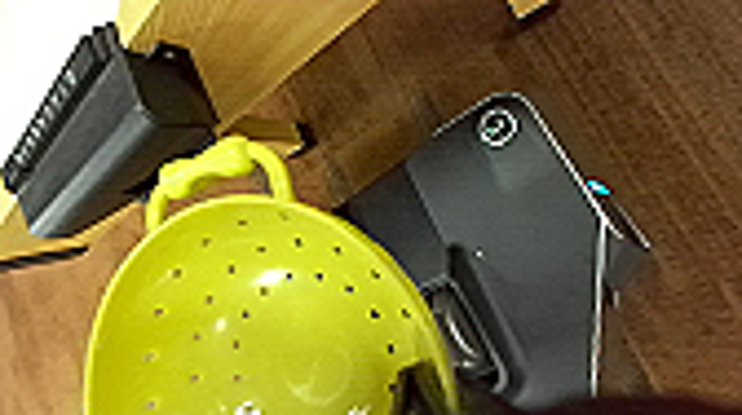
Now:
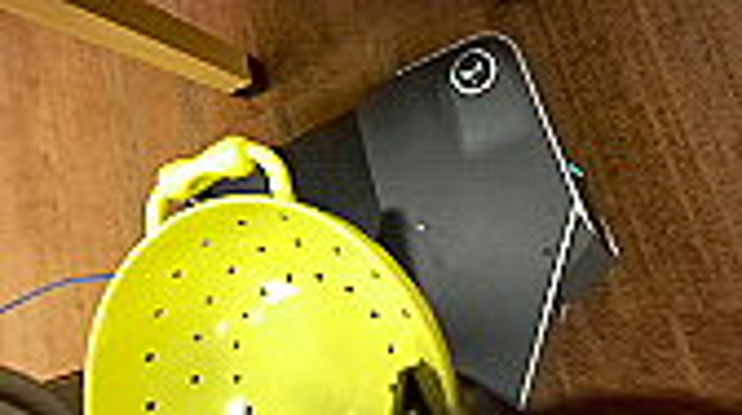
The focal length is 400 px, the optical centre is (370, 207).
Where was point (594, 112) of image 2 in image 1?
[609, 117]
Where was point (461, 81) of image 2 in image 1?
[488, 135]
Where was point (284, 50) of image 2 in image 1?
[324, 109]
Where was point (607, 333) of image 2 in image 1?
[662, 306]
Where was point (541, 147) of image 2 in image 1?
[563, 179]
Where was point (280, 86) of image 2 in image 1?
[327, 140]
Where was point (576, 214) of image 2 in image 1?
[603, 228]
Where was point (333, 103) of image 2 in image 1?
[376, 147]
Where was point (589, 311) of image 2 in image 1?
[642, 289]
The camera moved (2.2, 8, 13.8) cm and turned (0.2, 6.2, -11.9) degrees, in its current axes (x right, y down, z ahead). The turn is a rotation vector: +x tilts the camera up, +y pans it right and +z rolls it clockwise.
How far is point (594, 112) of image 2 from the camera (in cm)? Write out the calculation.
Match in image 1: (609, 117)
Lens distortion: small
Without the rotation = (609, 117) rotated by (-0.2, -6.2, 11.9) degrees = (566, 167)
Disparity in y = 167 − 112 = 55 px
Pixels from centre = 167 − 207 = -40 px
Depth = (focal length × move down − pixels from centre × move ahead) ÷ disparity = (400 × 8 − (-40) × 13.8) ÷ 55 = (3200 − (-552)) ÷ 55 = 3752 ÷ 55 = 68.2 cm
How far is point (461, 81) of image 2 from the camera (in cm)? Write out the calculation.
Match in image 1: (488, 135)
Lens distortion: small
Without the rotation = (488, 135) rotated by (-0.2, -6.2, 11.9) degrees = (454, 159)
Disparity in y = 159 − 81 = 78 px
Pixels from centre = 159 − 207 = -48 px
Depth = (focal length × move down − pixels from centre × move ahead) ÷ disparity = (400 × 8 − (-48) × 13.8) ÷ 78 = (3200 − (-662.4)) ÷ 78 = 3862.4 ÷ 78 = 49.5 cm
